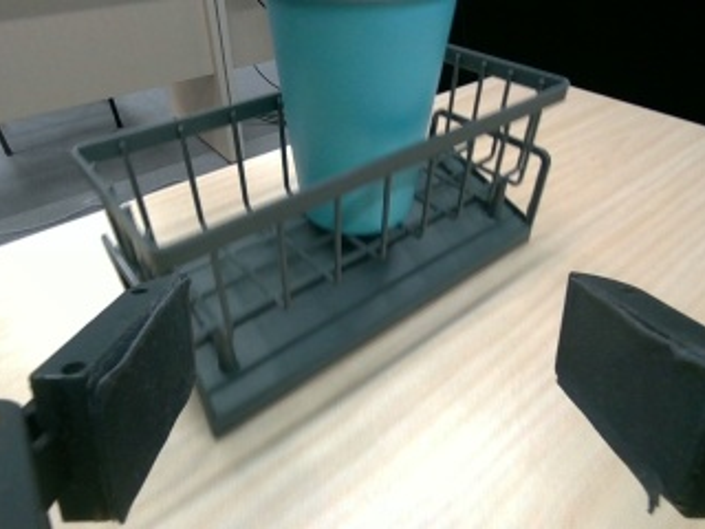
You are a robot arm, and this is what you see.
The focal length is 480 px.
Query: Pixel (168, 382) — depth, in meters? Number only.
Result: 0.08
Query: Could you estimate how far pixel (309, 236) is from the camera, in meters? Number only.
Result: 0.27
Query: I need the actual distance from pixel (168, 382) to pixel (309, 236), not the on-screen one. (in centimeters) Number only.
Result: 19
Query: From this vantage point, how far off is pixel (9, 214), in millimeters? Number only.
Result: 1434
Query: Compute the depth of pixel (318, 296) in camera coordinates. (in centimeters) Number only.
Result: 25
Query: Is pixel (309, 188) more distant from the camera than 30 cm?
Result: no
